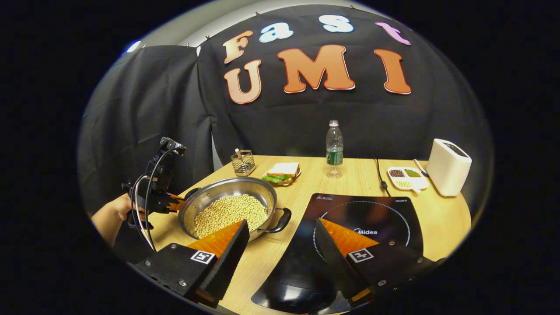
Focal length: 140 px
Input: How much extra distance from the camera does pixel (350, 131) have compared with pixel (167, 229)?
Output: ~277 mm
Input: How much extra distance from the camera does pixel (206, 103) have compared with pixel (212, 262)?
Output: ~764 mm
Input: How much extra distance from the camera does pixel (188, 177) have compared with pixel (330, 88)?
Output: ~399 mm
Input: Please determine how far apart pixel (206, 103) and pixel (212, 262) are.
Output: ~1083 mm
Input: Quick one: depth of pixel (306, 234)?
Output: ~245 mm
